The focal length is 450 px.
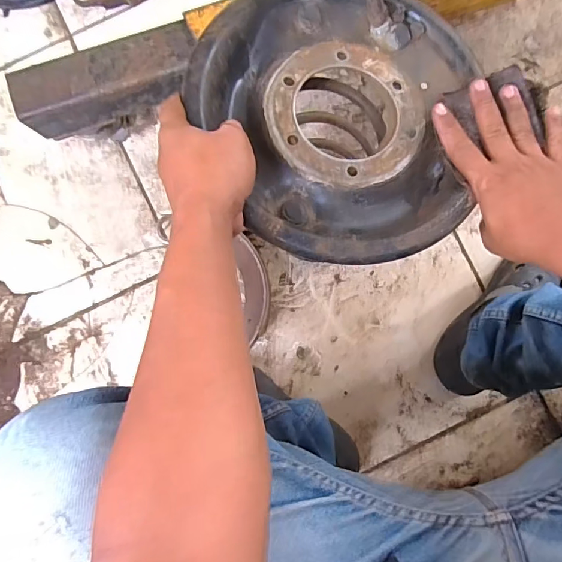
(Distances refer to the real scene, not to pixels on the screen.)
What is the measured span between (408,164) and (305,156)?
9.1 cm

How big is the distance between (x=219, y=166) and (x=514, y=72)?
0.270 meters

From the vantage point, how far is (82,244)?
2.416ft

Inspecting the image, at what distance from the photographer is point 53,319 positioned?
0.736m

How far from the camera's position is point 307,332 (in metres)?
0.687

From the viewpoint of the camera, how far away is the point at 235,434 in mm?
244

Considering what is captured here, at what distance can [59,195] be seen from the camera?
2.440 ft

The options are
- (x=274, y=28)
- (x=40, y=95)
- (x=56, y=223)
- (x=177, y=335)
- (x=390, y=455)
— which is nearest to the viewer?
(x=177, y=335)

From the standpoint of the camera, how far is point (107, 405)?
0.297 m

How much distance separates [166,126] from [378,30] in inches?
8.33

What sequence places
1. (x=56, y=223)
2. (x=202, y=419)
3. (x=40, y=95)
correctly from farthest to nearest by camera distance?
(x=56, y=223) → (x=40, y=95) → (x=202, y=419)

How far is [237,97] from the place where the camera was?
0.416m

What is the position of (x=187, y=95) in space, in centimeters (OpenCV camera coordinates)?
(-7.2, -14.9, 38.4)

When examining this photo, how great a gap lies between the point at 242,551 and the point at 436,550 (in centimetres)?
17.1

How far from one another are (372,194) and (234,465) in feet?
0.825

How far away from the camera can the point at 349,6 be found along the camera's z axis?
0.425m

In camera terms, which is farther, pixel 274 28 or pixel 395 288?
pixel 395 288

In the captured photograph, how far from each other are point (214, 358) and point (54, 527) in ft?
0.388

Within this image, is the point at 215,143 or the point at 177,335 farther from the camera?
the point at 215,143

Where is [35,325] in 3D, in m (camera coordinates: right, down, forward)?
(-0.366, 0.070, 0.736)

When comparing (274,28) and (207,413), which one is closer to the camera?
(207,413)

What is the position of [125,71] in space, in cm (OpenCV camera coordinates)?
(-18.1, -25.0, 58.0)

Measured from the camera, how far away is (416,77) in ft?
1.356
